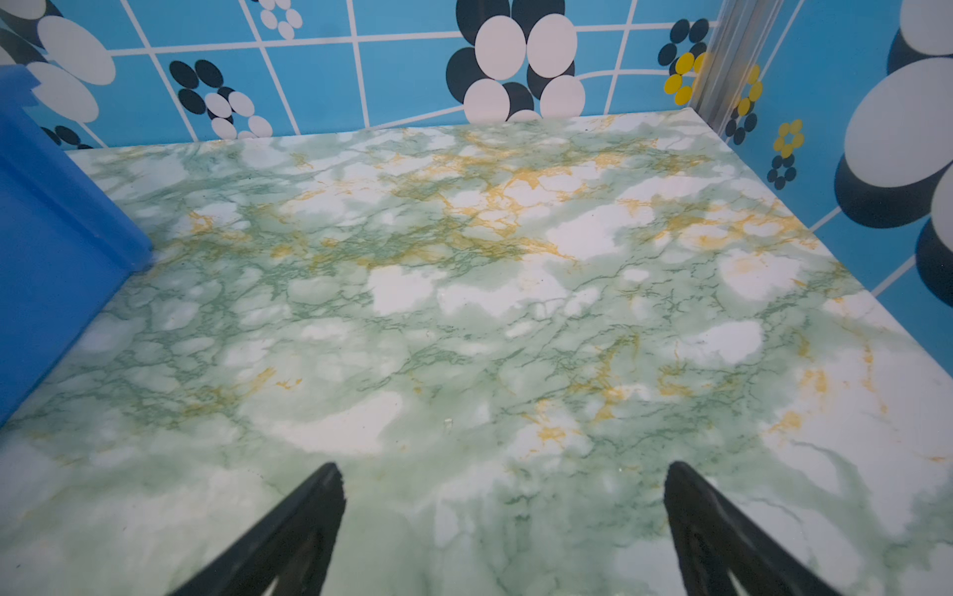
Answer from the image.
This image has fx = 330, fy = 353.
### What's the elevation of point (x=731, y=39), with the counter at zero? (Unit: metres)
Its height is 0.055m.

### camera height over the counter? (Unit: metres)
It's 0.170m up.

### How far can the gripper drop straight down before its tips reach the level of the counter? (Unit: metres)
The drop is 0.065m.

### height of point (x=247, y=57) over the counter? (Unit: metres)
It's 0.056m up.

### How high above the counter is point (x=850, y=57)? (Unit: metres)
It's 0.073m up.

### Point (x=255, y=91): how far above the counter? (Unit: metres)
Its height is 0.027m.

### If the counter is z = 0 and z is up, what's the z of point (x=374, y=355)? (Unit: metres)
Its height is 0.000m.

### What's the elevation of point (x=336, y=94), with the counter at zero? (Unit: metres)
It's 0.019m up.

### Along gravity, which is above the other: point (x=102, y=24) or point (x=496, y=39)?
Point (x=102, y=24) is higher.

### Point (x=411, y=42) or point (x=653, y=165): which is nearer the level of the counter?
Point (x=653, y=165) is lower.

